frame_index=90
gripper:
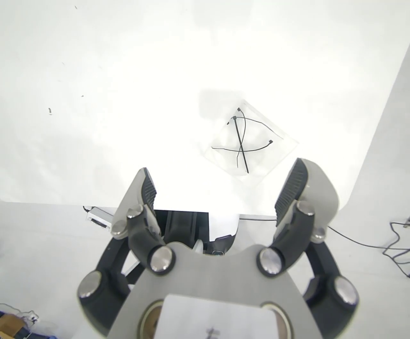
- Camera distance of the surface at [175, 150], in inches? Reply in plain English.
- The camera is separated from the surface at [175, 150] by 9.9 inches.
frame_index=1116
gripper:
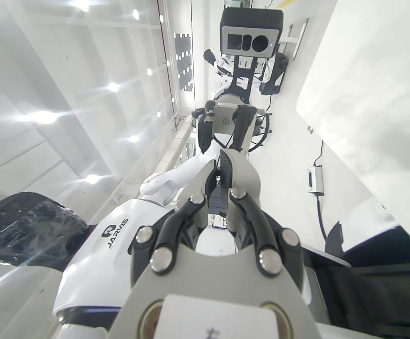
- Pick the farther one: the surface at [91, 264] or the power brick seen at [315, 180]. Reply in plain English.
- For the surface at [91, 264] versus the power brick seen at [315, 180], the deeper object is the power brick seen at [315, 180].
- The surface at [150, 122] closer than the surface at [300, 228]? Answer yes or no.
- no
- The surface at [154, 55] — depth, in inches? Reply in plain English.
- The surface at [154, 55] sits 257.4 inches from the camera.
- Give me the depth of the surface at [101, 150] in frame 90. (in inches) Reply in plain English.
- The range from the camera to the surface at [101, 150] in frame 90 is 10.6 inches.
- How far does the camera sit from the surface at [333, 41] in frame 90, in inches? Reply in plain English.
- Measured from the camera, the surface at [333, 41] in frame 90 is 6.8 inches away.
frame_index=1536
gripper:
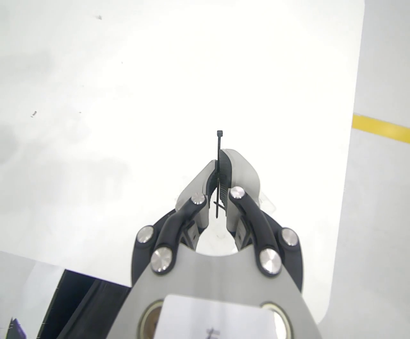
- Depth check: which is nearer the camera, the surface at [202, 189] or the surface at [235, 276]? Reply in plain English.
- In this photo, of the surface at [202, 189] and the surface at [235, 276], the one closer to the camera is the surface at [235, 276].
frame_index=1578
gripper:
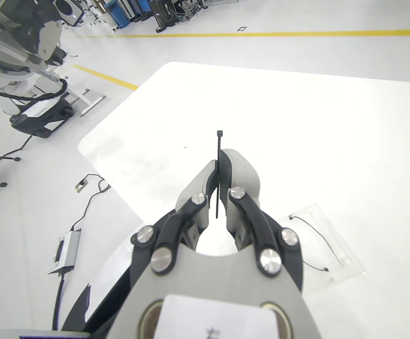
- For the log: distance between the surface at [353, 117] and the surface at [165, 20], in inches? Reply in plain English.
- The real-world distance between the surface at [353, 117] and the surface at [165, 20] is approximately 166.8 inches.
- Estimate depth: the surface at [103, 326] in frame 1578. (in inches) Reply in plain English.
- As far as I can tell, the surface at [103, 326] in frame 1578 is 19.5 inches from the camera.
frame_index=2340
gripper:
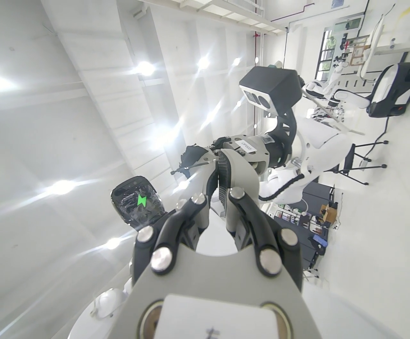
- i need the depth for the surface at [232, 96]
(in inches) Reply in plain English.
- The surface at [232, 96] has a depth from the camera of 284.4 inches.
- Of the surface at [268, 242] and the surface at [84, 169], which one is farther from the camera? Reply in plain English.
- Between the surface at [84, 169] and the surface at [268, 242], the object deeper in the scene is the surface at [84, 169].
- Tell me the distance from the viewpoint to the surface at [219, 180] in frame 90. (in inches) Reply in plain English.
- Relative to the camera, the surface at [219, 180] in frame 90 sits at a depth of 10.4 inches.
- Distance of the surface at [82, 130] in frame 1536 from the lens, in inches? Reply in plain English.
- In camera coordinates, the surface at [82, 130] in frame 1536 has a depth of 9.4 inches.
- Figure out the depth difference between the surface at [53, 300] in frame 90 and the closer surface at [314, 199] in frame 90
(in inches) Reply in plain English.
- Subtracting the depth of the surface at [314, 199] in frame 90 from that of the surface at [53, 300] in frame 90 gives 84.1 inches.
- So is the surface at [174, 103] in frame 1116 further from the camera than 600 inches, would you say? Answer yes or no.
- no
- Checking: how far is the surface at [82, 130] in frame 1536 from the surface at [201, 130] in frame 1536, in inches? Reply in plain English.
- Going straight from the surface at [82, 130] in frame 1536 to the surface at [201, 130] in frame 1536 covers 7.8 inches.
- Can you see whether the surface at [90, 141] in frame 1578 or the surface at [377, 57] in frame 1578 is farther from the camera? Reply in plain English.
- Between the surface at [90, 141] in frame 1578 and the surface at [377, 57] in frame 1578, the more distant from the lens is the surface at [377, 57] in frame 1578.
